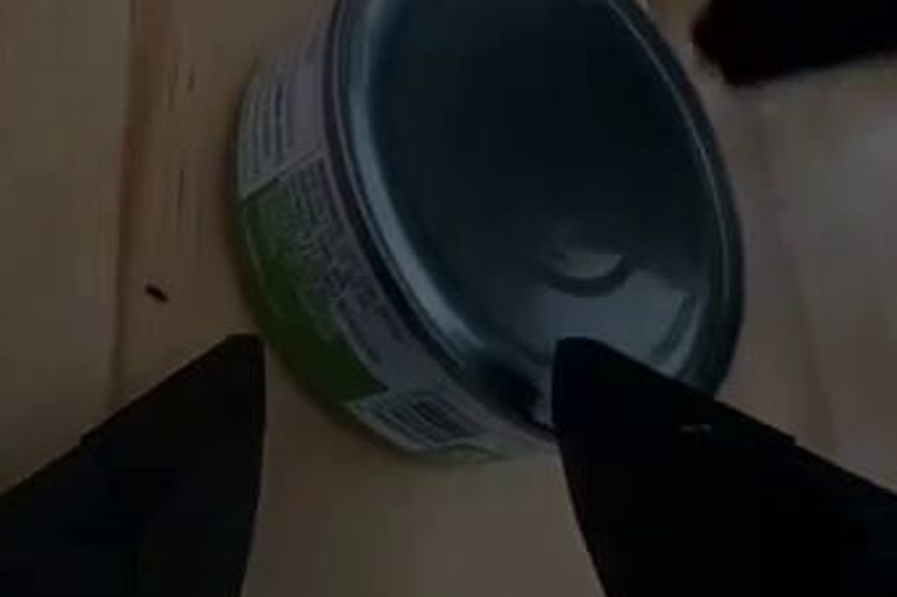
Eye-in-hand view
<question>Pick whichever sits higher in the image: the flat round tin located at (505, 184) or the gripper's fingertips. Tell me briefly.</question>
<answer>The flat round tin located at (505, 184) is higher in the image.</answer>
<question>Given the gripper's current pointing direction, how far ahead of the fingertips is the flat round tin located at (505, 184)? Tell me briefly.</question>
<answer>0.018 m in the pointing direction.</answer>
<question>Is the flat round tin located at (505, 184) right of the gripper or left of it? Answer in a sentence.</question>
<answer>For the flat round tin located at (505, 184), it's right.</answer>
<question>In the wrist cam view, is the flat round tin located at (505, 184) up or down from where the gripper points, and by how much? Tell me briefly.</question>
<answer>Approximately 0.021 m up.</answer>
